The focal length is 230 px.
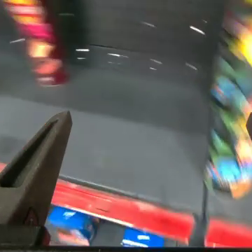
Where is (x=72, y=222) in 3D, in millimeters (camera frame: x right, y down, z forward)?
(-129, 235, 569)

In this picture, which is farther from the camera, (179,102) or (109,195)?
(179,102)

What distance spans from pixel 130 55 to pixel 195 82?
156 mm

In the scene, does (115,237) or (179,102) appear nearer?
(179,102)

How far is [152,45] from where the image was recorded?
0.48 m

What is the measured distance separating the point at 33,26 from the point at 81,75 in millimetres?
139

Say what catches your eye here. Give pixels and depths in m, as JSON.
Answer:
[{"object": "shelf", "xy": [131, 140], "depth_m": 0.383}]

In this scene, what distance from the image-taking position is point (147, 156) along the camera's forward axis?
358 millimetres

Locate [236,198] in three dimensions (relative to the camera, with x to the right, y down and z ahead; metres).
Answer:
(0.150, 0.099, 0.299)

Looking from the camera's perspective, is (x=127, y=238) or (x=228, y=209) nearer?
(x=228, y=209)

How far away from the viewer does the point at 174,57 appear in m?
0.48

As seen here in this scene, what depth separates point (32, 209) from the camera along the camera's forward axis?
0.265 feet

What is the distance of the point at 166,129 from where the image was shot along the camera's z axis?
396 millimetres

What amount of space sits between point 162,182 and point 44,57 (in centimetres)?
33.2

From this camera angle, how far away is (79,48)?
1.759 ft

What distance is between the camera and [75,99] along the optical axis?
464 millimetres

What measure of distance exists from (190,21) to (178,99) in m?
0.15

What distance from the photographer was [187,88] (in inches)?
18.51
